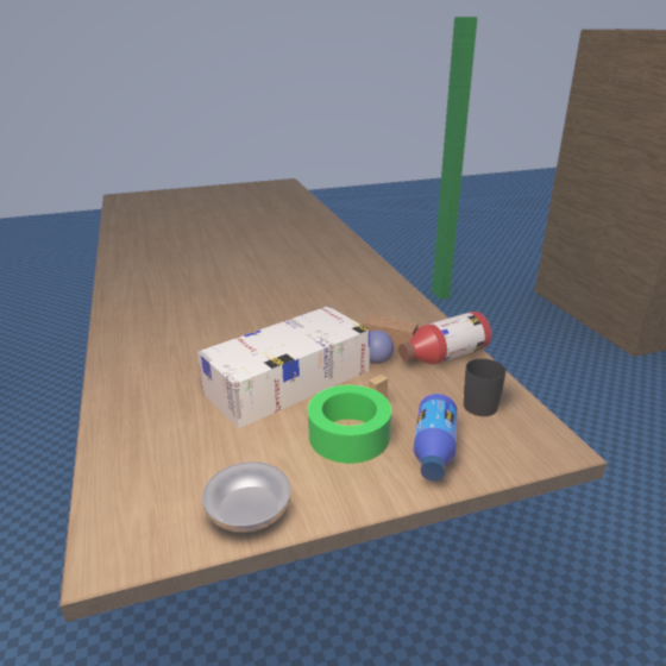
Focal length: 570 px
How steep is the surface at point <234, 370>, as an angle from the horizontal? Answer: 0°
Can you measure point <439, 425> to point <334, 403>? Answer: 16 centimetres
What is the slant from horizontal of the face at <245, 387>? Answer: 89°
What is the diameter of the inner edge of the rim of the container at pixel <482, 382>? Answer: 6 centimetres
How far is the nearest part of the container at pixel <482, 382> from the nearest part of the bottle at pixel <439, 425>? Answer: 4 centimetres
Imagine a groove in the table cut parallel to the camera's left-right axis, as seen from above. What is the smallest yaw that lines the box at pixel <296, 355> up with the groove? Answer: 38°
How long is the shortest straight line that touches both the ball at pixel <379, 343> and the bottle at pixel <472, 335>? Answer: 1 centimetre
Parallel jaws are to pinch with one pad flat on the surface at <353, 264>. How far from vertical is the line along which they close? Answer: 0°
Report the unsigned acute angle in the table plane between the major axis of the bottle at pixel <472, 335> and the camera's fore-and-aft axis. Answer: 62°
